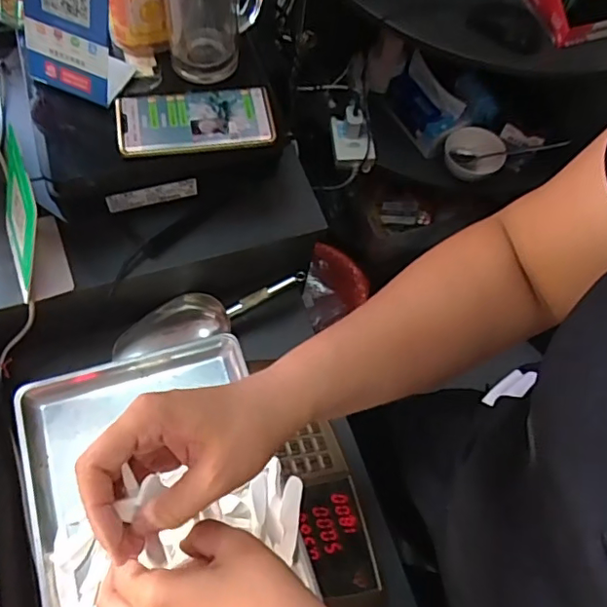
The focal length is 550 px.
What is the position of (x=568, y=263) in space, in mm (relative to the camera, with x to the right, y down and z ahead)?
(160, -23, 358)

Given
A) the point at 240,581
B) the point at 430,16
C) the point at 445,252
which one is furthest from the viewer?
the point at 430,16

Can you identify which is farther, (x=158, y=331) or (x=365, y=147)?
(x=365, y=147)

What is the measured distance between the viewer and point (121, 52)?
63.4 centimetres

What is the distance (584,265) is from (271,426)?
211 mm

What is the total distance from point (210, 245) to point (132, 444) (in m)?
0.42

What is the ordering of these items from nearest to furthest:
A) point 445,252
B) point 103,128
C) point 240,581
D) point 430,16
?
point 240,581 < point 445,252 < point 103,128 < point 430,16

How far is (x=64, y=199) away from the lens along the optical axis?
574mm

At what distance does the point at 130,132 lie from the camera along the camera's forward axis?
56.5 centimetres

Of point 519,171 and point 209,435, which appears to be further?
point 519,171

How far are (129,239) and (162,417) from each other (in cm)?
40.9

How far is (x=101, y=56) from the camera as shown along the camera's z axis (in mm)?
555

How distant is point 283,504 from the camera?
0.55 meters

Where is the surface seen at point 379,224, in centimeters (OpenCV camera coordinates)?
(19.2, -20.3, 147.3)

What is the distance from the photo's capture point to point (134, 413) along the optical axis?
29.1 centimetres

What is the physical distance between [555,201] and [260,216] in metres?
0.39

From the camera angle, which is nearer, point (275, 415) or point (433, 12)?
point (275, 415)

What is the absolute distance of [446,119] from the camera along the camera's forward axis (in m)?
1.24

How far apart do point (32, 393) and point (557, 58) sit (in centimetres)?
96.8

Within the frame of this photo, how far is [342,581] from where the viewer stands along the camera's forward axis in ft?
1.92

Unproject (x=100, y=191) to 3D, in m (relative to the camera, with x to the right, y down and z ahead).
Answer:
(-0.222, -0.122, 0.582)

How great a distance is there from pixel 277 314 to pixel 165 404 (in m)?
0.50

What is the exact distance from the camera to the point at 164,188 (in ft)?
2.02
